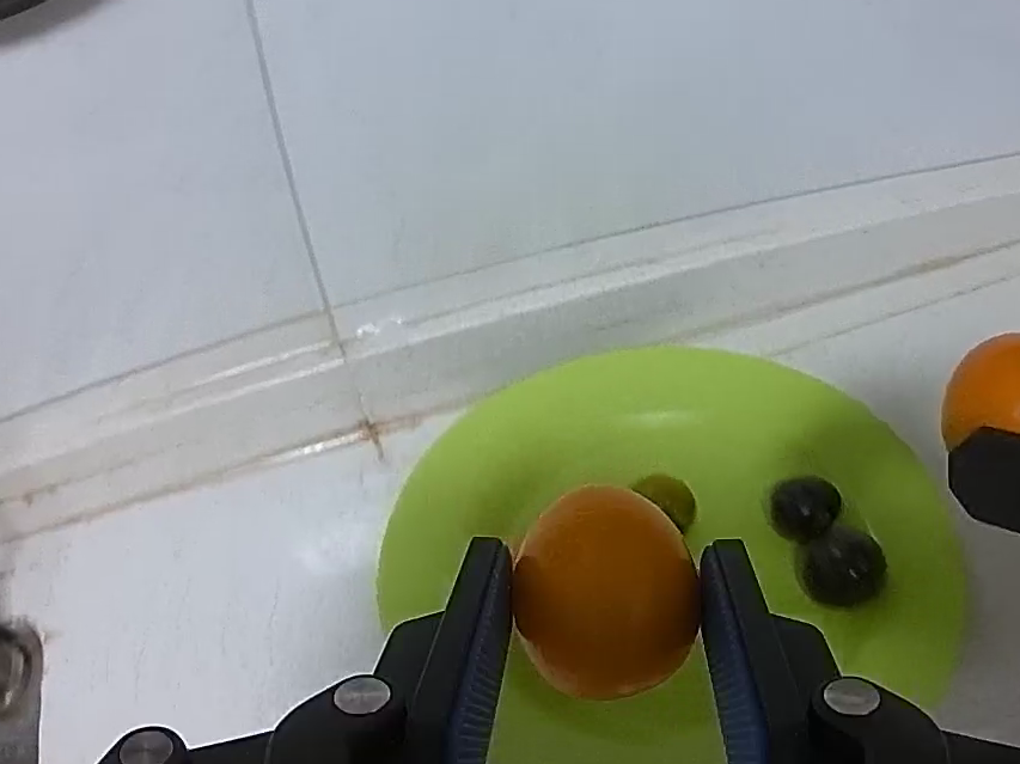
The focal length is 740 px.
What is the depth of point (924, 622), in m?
0.233
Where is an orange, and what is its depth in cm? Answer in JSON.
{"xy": [603, 573], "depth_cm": 11.1}
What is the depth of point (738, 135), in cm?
33.4
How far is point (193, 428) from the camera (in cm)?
29.9
